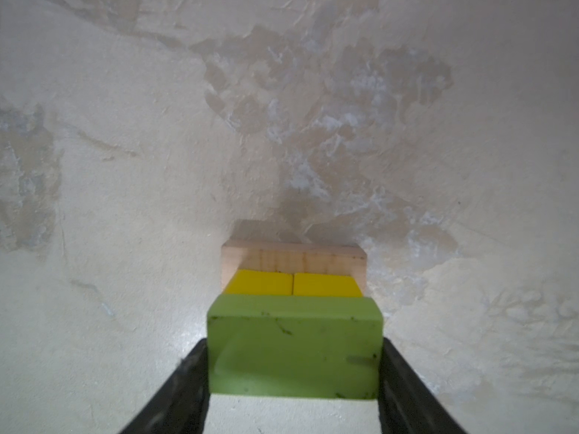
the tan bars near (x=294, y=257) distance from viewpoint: 13 centimeters
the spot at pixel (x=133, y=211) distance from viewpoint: 15 centimeters
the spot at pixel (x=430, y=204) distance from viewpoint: 14 centimeters
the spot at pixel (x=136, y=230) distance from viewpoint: 15 centimeters
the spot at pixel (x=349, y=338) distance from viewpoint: 9 centimeters
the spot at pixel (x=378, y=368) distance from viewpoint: 9 centimeters
